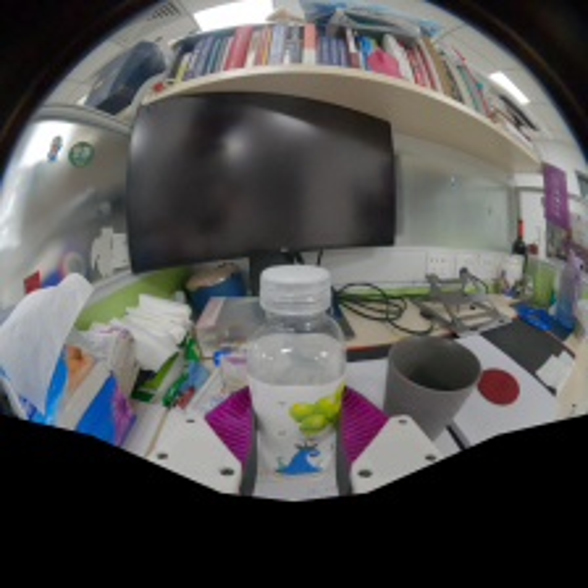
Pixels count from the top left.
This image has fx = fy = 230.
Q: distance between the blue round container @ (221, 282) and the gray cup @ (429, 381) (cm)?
About 40.7 cm.
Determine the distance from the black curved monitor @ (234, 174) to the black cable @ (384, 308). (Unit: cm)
Somewhere around 44.2 cm.
